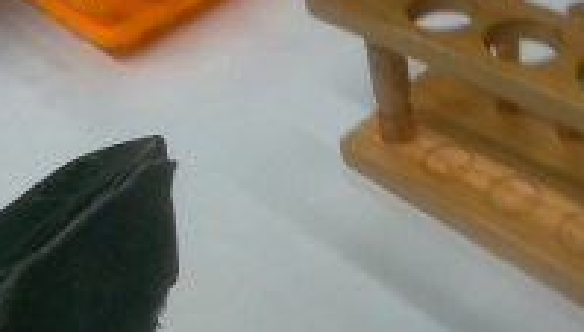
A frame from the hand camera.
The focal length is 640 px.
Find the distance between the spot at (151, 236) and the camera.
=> ~0.084 metres.
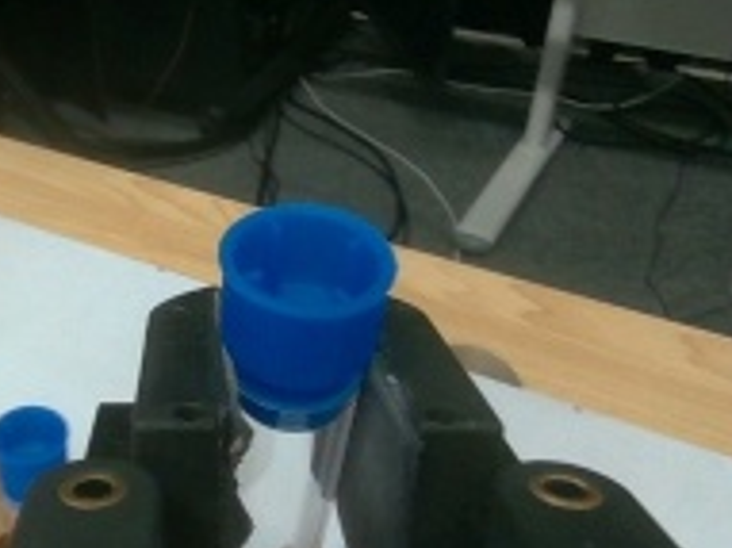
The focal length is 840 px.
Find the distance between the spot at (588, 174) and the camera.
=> ~1.733 metres.
